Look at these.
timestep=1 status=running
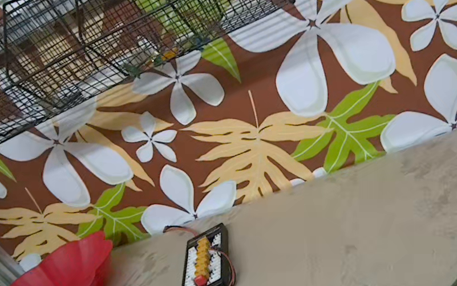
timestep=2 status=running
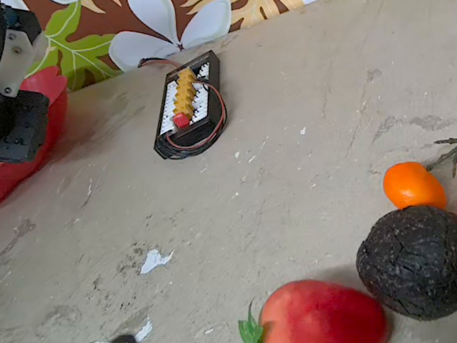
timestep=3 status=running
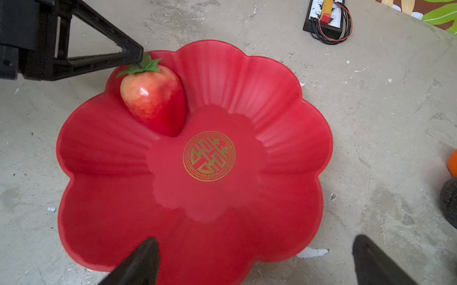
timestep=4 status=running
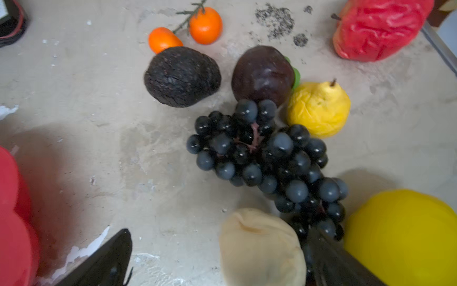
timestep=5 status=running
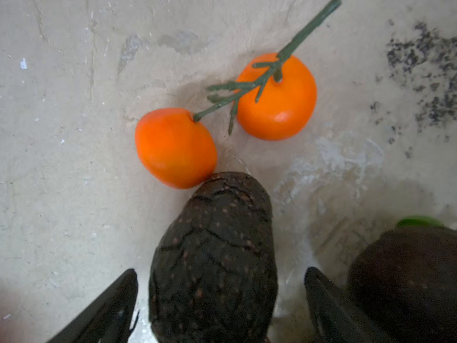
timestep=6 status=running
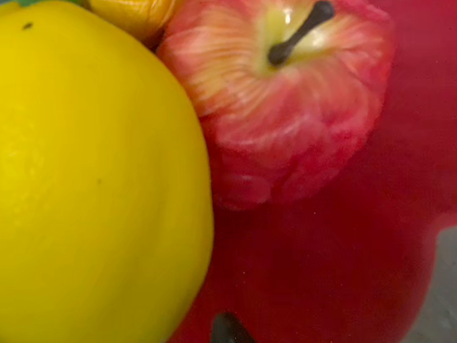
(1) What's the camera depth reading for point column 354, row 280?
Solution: about 0.146 m
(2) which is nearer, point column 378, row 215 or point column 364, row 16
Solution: point column 364, row 16
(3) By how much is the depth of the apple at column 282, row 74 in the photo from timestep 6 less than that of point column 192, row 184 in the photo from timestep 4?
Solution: 0.082 m
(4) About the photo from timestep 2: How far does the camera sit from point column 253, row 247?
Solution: about 0.378 m
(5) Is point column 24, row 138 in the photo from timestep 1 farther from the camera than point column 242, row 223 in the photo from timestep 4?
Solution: yes
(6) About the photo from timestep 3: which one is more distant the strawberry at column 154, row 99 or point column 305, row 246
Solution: the strawberry at column 154, row 99
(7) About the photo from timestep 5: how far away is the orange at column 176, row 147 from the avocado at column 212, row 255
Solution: about 0.046 m
